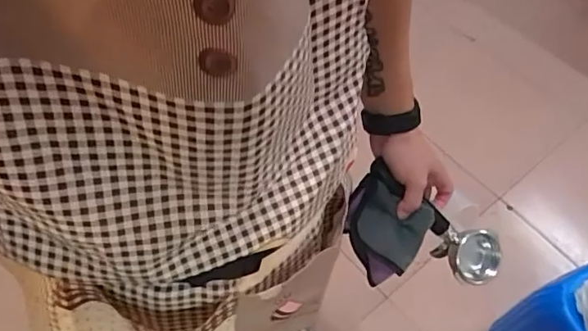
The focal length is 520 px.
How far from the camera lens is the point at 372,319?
139.0 centimetres

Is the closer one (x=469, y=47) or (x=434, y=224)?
(x=434, y=224)

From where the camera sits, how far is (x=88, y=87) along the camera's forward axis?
0.851 ft

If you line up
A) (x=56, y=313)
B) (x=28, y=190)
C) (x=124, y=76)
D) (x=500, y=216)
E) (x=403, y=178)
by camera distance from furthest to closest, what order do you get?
(x=500, y=216)
(x=403, y=178)
(x=56, y=313)
(x=28, y=190)
(x=124, y=76)

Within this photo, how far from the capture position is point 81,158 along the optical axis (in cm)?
29.4

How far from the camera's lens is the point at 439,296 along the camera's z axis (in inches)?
55.39

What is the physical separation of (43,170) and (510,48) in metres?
2.190

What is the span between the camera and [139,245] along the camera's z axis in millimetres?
334

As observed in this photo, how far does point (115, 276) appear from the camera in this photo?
35.6 cm

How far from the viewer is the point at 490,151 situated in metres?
1.954

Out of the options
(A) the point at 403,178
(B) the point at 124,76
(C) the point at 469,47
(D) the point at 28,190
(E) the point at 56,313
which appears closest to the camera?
(B) the point at 124,76

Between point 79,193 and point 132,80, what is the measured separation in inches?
3.66

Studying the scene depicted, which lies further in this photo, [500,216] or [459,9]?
[459,9]

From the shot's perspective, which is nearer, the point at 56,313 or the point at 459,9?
the point at 56,313

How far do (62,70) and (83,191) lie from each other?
82 millimetres

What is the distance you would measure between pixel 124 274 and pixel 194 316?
0.110 m

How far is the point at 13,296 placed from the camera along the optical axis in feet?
2.903

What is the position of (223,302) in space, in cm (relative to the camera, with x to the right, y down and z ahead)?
(-5.8, 11.2, 42.7)

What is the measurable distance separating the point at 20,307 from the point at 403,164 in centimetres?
69.1

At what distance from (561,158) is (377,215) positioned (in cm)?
167.0

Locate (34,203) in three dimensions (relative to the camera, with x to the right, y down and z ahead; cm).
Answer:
(-14.9, 2.2, 30.2)

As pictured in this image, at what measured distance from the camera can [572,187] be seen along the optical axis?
6.302 ft

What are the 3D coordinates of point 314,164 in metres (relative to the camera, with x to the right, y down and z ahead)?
(0.016, -0.001, 0.397)
